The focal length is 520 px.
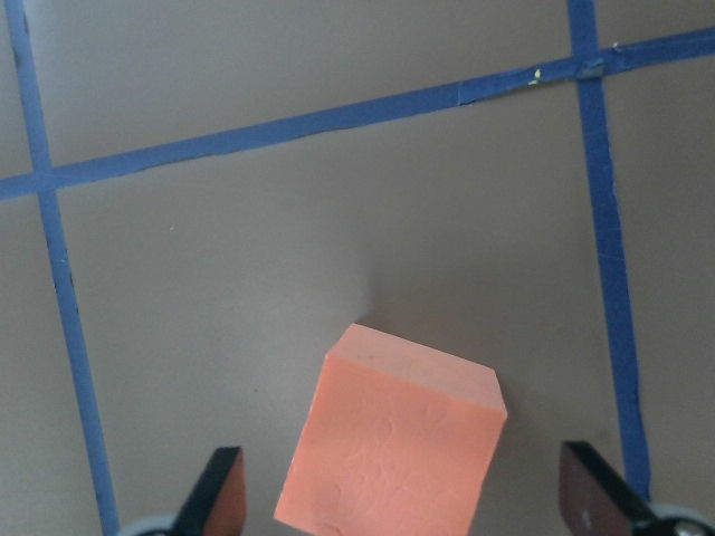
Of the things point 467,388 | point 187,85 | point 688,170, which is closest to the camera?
point 467,388

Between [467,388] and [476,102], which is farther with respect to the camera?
[476,102]

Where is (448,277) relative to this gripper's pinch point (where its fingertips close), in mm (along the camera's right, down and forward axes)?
(25, -55, 55)

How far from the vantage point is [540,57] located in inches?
8.02

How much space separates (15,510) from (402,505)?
8.53 inches

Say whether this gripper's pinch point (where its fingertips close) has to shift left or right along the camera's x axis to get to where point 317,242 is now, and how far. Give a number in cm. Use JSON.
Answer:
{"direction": "left", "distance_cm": 3.0}

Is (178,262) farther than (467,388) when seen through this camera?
Yes

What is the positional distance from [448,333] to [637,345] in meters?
0.074

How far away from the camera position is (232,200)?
0.750ft

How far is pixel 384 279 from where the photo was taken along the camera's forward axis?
220 mm

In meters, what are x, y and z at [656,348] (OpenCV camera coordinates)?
(0.117, 0.031, 0.204)

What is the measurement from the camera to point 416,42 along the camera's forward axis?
0.211m

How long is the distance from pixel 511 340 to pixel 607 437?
0.055 metres

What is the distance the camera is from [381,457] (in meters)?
0.162

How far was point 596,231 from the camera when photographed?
205mm

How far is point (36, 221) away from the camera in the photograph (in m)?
0.246

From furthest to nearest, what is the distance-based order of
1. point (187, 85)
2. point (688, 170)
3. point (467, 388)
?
point (187, 85) > point (688, 170) > point (467, 388)

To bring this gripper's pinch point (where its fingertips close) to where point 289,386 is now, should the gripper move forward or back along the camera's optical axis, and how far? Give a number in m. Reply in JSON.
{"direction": "forward", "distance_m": 0.070}

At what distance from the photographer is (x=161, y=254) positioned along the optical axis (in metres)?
0.236

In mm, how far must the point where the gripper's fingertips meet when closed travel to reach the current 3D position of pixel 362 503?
20

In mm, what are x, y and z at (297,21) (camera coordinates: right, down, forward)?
(-26, -105, 218)

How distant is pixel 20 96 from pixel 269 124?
0.404ft

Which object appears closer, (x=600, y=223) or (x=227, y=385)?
(x=600, y=223)

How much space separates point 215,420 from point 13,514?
123 mm

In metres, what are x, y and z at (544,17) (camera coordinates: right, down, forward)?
(0.073, -0.099, 0.202)

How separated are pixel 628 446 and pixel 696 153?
118 millimetres

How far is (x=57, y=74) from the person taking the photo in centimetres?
23.8
